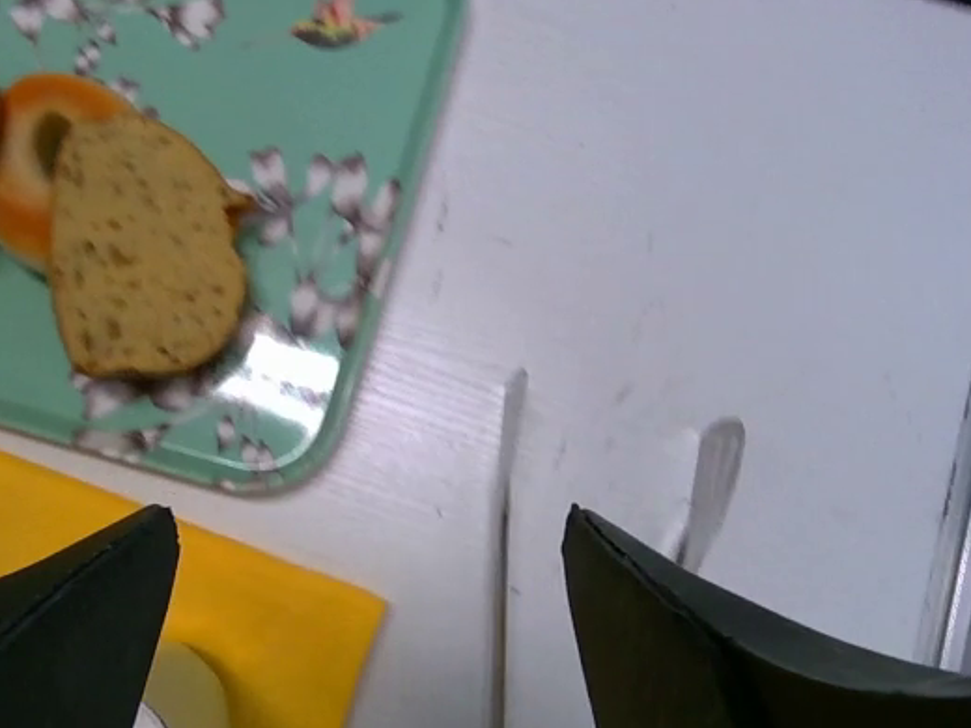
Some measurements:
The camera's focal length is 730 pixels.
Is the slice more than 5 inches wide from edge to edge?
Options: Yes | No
No
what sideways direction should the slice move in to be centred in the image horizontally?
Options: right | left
right
